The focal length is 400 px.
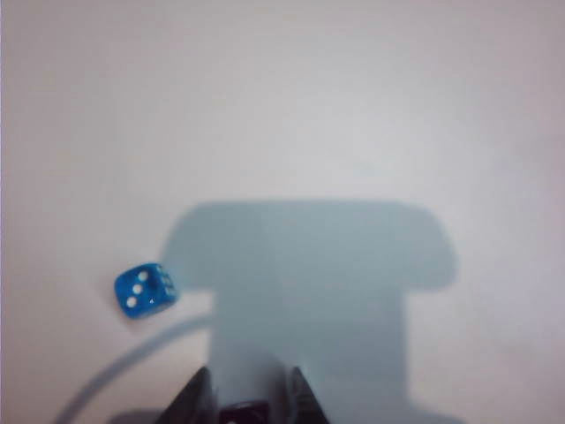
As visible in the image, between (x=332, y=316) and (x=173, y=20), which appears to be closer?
(x=332, y=316)

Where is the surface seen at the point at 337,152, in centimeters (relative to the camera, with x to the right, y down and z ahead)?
(1.6, -1.8, 12.6)

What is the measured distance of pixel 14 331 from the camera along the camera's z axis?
4.51 inches

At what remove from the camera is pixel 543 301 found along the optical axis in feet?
0.365

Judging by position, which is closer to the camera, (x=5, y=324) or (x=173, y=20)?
(x=5, y=324)

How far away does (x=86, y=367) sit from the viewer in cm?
11.1

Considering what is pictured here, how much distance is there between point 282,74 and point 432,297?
84 millimetres

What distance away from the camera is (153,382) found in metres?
0.110

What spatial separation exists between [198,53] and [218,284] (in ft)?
0.259

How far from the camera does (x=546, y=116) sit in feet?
0.414

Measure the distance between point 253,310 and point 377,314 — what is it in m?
0.035

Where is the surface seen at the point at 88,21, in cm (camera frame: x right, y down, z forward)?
(-7.1, -6.7, 14.3)

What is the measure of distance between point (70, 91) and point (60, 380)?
91 mm

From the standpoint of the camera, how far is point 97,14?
14.4 cm

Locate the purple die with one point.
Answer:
[245,413]

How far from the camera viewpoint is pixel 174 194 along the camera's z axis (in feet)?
0.407

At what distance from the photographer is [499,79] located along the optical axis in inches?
5.13
